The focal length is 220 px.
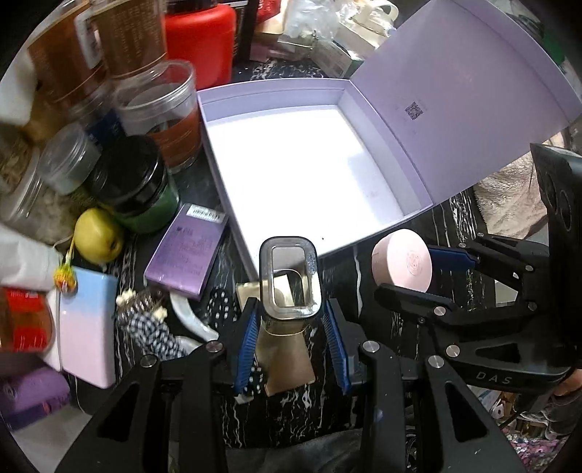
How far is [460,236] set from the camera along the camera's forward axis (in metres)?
0.296

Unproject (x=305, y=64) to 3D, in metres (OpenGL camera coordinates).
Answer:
(0.030, 0.352, -0.328)

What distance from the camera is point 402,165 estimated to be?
0.230m

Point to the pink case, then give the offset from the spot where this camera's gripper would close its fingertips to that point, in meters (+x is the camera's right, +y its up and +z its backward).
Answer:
[404, 262], offset (0.065, 0.025, 0.016)

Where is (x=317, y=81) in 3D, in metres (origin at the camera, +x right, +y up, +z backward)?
(0.037, 0.225, -0.244)

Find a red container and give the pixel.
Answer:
(199, 40)

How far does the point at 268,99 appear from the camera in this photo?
0.830ft

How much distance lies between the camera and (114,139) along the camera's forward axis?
136 mm

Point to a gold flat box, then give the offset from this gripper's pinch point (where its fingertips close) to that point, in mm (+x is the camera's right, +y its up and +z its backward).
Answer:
(286,359), offset (-2, -55, -30)

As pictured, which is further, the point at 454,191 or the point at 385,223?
the point at 385,223

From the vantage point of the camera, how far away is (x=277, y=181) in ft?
0.790

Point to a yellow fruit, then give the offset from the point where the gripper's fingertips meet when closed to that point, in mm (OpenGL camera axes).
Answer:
(99, 240), offset (-174, 40, -18)

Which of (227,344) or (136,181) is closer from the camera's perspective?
(227,344)

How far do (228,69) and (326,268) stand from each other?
280 mm

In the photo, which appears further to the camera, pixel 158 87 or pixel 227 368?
pixel 158 87

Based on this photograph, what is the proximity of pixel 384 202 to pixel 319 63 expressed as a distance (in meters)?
0.316

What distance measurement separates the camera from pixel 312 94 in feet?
0.876

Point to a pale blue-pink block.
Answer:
[87, 327]

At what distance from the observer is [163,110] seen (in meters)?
0.148

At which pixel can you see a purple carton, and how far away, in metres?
(186, 250), 0.173 metres

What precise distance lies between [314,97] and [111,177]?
0.280 m

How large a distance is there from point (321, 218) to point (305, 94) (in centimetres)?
18.6

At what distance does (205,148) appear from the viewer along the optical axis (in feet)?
0.745
